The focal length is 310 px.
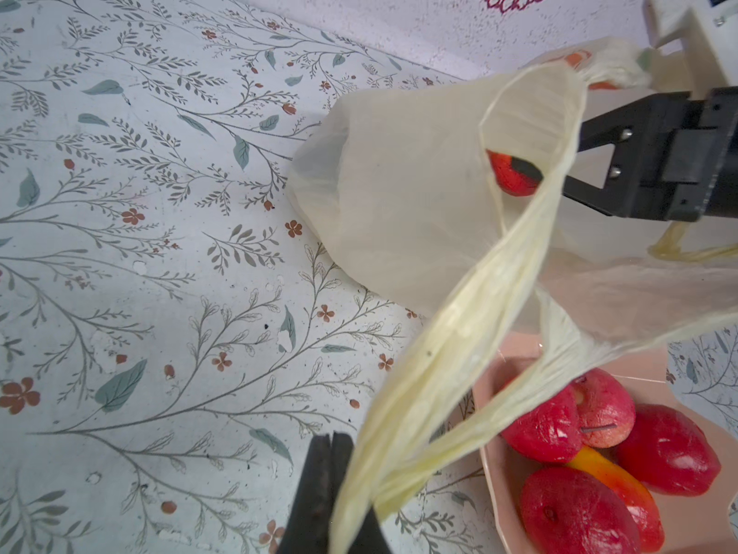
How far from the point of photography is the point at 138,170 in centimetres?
23.7

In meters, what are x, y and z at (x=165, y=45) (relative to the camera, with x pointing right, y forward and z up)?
(-0.215, 0.303, 0.230)

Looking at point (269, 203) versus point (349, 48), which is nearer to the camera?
point (269, 203)

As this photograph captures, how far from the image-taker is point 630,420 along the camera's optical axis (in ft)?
0.849

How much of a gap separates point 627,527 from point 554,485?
0.121 feet

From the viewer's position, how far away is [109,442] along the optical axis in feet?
0.547

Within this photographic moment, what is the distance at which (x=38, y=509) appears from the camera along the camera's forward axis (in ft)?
0.473

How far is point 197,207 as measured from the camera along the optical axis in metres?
0.246

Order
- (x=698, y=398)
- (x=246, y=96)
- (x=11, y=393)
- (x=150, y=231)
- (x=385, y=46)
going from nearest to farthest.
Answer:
(x=11, y=393) → (x=150, y=231) → (x=246, y=96) → (x=698, y=398) → (x=385, y=46)

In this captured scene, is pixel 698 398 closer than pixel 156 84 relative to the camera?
No

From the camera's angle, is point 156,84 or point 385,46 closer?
point 156,84

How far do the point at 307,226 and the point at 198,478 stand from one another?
19.6 cm

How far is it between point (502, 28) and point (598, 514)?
602 mm

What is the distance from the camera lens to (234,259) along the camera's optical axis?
242 mm

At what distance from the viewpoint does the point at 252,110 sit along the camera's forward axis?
31.5cm

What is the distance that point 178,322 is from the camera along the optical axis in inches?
8.13

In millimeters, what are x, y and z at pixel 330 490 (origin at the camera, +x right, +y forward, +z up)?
(-9, 69, -45)

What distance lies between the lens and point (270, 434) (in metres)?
0.204

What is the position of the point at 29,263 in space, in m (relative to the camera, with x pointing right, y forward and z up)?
(-0.225, 0.182, 0.008)

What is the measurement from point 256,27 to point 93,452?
1.452 feet

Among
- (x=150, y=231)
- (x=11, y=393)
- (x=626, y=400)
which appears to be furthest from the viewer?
(x=626, y=400)

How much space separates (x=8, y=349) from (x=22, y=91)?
20.6 cm

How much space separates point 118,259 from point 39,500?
13.7 cm
